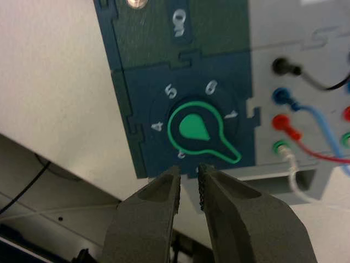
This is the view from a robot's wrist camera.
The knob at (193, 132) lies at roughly 18 centimetres from the camera.
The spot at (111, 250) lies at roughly 7 centimetres from the camera.
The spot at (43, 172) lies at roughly 47 centimetres from the camera.
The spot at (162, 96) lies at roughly 19 centimetres from the camera.
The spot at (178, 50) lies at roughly 18 centimetres from the camera.
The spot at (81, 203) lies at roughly 48 centimetres from the camera.
